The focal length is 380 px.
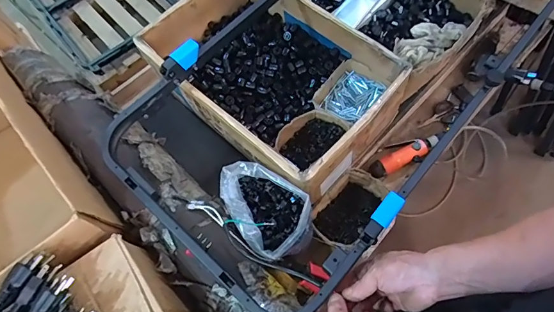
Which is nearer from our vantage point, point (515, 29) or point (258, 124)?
point (258, 124)

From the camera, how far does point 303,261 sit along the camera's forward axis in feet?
2.689

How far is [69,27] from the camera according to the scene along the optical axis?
194.7 centimetres

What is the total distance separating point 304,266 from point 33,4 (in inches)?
81.16

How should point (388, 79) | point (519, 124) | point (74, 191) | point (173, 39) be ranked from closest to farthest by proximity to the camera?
point (74, 191) < point (388, 79) < point (173, 39) < point (519, 124)

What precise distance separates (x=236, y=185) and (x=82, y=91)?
38.7cm

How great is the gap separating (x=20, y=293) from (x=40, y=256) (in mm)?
48

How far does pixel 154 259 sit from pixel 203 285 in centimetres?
10.6

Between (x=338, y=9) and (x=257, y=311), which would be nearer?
(x=257, y=311)

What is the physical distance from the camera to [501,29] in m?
1.023

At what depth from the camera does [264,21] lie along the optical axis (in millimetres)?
1026

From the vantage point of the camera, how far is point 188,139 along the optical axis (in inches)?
39.73

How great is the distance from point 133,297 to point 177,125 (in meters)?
0.502

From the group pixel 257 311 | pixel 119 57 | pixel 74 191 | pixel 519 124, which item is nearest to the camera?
pixel 257 311

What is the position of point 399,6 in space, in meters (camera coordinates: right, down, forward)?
(0.330, -0.400, 0.981)

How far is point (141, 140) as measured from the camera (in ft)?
2.483

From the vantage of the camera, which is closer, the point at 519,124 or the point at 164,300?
the point at 164,300

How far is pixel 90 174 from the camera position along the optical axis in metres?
0.761

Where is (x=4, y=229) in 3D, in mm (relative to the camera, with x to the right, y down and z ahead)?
(-599, 161, 918)

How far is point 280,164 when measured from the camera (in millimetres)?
702

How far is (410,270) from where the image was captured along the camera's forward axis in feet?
1.691

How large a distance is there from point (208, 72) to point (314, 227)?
446 mm

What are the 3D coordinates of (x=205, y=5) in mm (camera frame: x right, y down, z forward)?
(-171, -365, 928)
